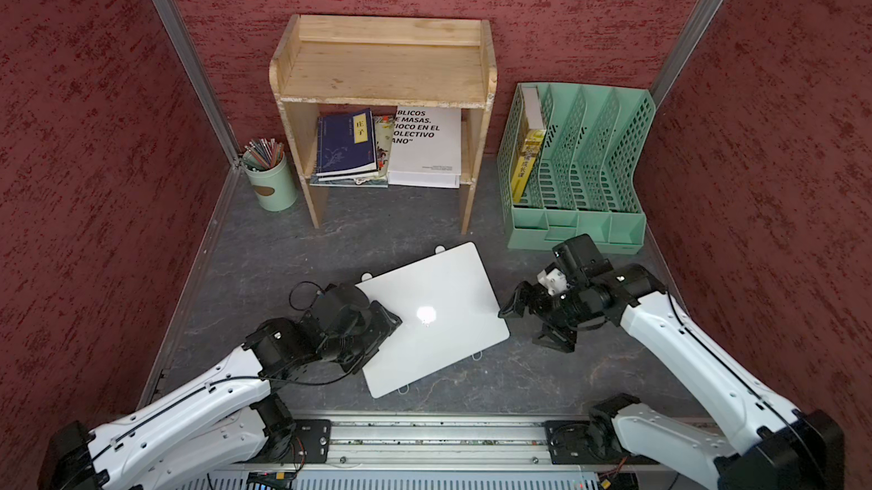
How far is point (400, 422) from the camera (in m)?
0.787
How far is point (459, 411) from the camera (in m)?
0.796
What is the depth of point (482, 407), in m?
0.797
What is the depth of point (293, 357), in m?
0.526
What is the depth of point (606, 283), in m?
0.559
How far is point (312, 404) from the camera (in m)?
0.796
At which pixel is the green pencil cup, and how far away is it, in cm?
(279, 194), 106.3 cm
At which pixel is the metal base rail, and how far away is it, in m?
(309, 457), 0.738 m
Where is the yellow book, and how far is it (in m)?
(520, 186), 1.061 m
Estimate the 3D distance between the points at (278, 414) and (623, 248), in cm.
85.5
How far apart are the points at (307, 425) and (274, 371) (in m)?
0.339
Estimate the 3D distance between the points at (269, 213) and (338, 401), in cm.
52.2
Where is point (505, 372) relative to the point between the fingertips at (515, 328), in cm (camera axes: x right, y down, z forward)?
-0.3, 11.6, 6.8
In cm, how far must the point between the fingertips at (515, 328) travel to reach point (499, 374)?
13.7
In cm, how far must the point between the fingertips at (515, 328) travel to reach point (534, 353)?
14.0
